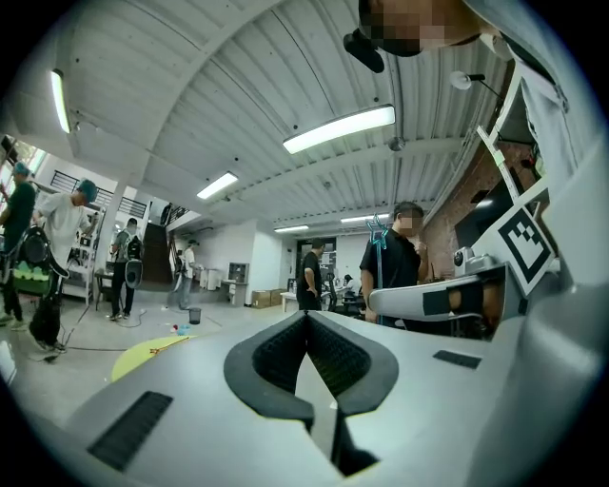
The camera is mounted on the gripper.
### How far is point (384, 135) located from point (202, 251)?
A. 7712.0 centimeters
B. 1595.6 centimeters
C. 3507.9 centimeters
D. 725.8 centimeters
D

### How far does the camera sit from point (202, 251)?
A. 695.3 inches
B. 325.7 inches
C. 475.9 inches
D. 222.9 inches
D

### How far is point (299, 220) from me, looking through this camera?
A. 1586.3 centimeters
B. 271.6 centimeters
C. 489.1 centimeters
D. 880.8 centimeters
C

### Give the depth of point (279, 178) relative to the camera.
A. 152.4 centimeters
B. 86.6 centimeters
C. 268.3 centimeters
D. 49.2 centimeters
C

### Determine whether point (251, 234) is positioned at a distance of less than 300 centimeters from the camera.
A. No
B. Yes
A

